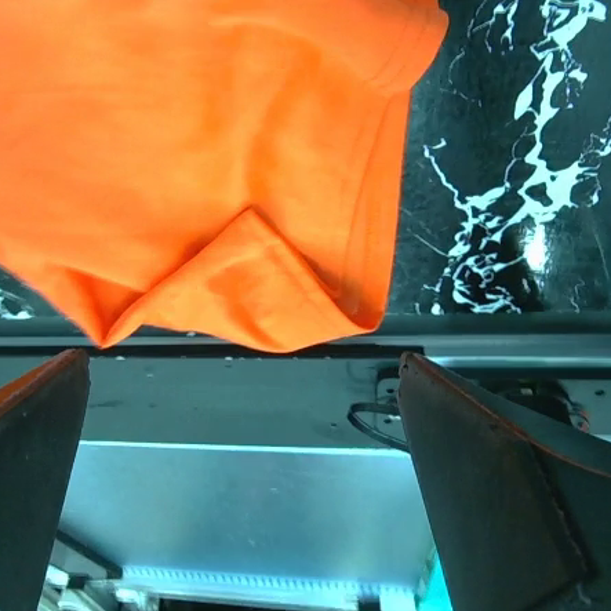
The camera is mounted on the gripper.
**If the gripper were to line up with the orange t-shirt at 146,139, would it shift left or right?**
left

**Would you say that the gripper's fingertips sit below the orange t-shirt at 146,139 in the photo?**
yes

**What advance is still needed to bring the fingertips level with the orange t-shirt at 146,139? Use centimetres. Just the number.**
14.7

